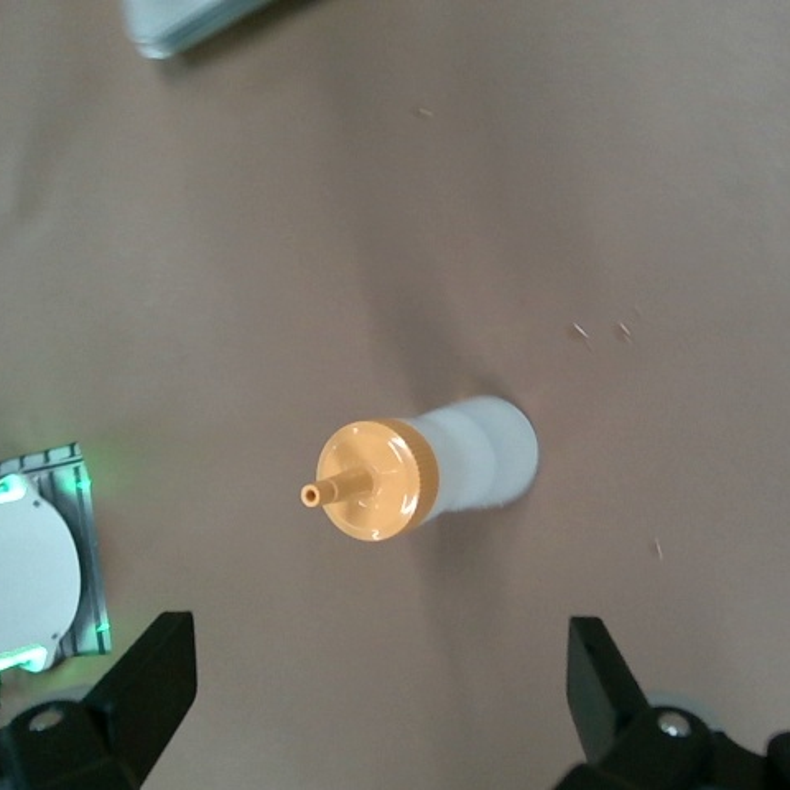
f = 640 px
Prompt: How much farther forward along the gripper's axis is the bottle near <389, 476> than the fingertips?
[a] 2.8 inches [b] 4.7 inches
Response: b

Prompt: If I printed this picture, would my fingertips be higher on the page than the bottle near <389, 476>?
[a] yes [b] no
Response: b

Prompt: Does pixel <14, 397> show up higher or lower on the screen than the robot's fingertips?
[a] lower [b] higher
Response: b

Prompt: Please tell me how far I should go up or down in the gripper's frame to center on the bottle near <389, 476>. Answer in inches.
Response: 0.5 inches up

